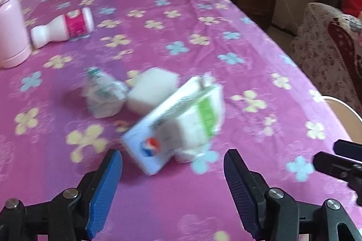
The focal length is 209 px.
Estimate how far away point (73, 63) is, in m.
0.293
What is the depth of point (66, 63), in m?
0.292
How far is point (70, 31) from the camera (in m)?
0.313
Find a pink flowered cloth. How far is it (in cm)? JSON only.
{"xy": [2, 138], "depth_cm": 19.0}
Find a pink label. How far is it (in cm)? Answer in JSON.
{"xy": [78, 22], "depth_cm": 31.2}
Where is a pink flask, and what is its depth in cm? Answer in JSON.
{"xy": [4, 20], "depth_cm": 21.6}
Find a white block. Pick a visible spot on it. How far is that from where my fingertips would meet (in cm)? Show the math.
Where the fingertips would meet: at (170, 154), depth ≈ 13.1 cm
White block: at (151, 89), depth ≈ 23.2 cm
Forward = object depth - fingertip depth = 23.2 - 13.1 = 10.1 cm
Right of the fingertips ≈ -2.1 cm
Down from the fingertips ≈ -4.6 cm
Straight-line distance = √(forward² + right² + down²) = √(10.1² + (-2.1)² + (-4.6)²) = 11.3 cm
